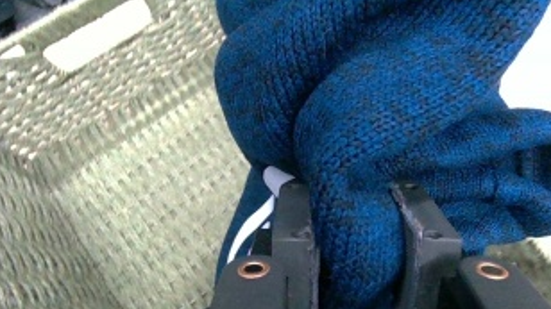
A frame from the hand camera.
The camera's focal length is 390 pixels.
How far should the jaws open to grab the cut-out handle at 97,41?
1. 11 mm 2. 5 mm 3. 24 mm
3. 24 mm
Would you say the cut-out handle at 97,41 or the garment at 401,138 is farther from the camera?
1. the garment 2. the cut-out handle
2. the cut-out handle
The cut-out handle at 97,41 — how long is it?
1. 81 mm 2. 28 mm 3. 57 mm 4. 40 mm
1. 81 mm
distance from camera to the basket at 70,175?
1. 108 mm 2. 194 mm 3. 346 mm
3. 346 mm
